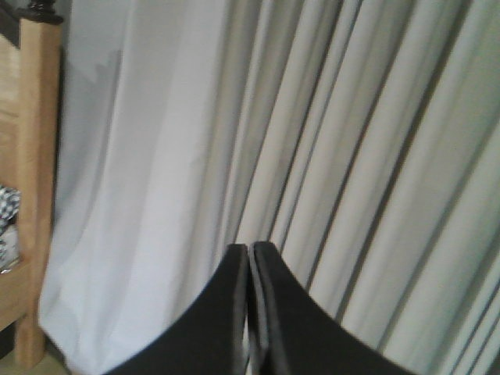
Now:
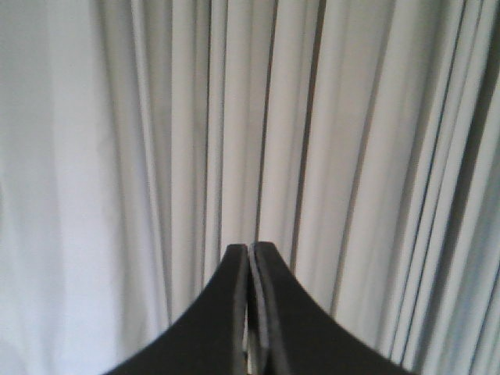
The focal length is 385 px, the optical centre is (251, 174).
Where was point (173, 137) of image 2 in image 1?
[257, 168]
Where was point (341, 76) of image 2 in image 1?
[434, 152]
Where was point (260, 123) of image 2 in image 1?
[342, 175]
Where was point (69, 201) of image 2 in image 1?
[154, 202]
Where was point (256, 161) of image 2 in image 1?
[328, 209]
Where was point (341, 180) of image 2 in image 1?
[408, 250]
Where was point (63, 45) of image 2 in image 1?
[187, 70]
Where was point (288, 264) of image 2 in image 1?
[334, 315]
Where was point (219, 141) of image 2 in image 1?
[299, 184]
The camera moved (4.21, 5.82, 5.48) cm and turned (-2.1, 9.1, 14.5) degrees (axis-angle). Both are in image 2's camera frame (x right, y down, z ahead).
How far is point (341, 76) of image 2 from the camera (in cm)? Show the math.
In image 1: (434, 152)
Lens distortion: small
Without the rotation = (434, 152) rotated by (2.1, -9.1, -14.5) degrees = (353, 104)
Parallax in y = 104 - 76 = 28 px
Pixels from centre = 104 - 174 = -70 px
Depth = (focal length * move down - pixels from centre * move ahead) / parallax = (385 * 5.82 - (-70) * 5.48) / 28 = (2240.7 - (-383.6)) / 28 = 2624.3 / 28 = 93.7 cm
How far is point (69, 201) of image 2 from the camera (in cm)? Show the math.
In image 1: (154, 202)
Lens distortion: small
Without the rotation = (154, 202) rotated by (2.1, -9.1, -14.5) degrees = (96, 222)
Parallax in x = 96 - 69 = 27 px
Pixels from centre = 96 - 251 = -155 px
Depth = (focal length * move right - pixels from centre * move ahead) / parallax = (385 * 4.21 - (-155) * 5.48) / 27 = (1620.85 - (-849.4)) / 27 = 2470.25 / 27 = 91.5 cm
